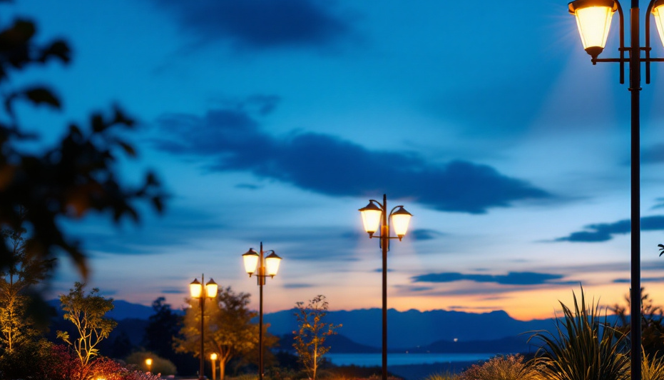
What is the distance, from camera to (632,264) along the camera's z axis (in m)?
9.44

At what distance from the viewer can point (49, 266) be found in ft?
10.9

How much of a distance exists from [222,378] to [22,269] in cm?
2399

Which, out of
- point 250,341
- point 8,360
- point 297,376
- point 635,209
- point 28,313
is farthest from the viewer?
point 250,341

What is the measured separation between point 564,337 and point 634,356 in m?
2.15

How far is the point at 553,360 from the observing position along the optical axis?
11791mm

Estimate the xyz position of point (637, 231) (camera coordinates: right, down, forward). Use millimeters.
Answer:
(3888, 522, 9527)

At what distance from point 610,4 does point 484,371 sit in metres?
9.22

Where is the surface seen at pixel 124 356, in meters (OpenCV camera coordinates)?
(-16.29, 13.08, 59.46)

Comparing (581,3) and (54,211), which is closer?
(54,211)

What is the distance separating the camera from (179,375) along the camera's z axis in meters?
60.2

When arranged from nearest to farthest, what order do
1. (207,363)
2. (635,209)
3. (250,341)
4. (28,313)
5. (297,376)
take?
(28,313) < (635,209) < (297,376) < (250,341) < (207,363)

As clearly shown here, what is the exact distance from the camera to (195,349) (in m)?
47.3

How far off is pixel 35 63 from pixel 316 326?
27.6 m

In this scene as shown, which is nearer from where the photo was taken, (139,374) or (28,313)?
(28,313)

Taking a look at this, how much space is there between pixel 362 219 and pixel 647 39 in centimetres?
903

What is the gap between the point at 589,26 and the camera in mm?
9954

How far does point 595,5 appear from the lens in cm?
989

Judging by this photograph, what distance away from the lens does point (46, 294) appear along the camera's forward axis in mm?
2822

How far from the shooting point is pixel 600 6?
32.5 feet

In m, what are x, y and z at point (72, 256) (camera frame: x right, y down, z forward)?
(-0.95, 0.24, 2.77)

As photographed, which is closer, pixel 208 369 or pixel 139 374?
pixel 139 374

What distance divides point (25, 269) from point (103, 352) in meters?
41.7
